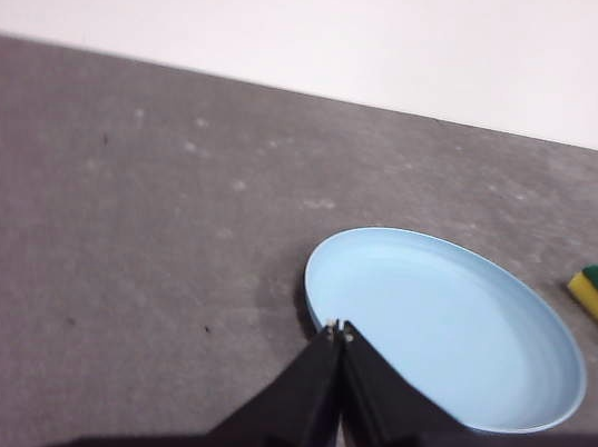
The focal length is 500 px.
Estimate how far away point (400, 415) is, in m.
0.084
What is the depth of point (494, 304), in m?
0.410
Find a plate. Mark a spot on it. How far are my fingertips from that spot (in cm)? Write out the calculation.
Where the fingertips would meet: at (338, 338), depth ~ 13.3 cm
Plate: at (460, 327), depth ~ 37.7 cm
Ahead = object depth - fingertip depth = 37.7 - 13.3 = 24.4 cm
Right of the fingertips ~ 9.1 cm
Down from the fingertips ~ 4.1 cm
Straight-line distance = sqrt(ahead**2 + right**2 + down**2) = sqrt(24.4**2 + 9.1**2 + 4.1**2) = 26.4 cm
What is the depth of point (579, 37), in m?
0.864
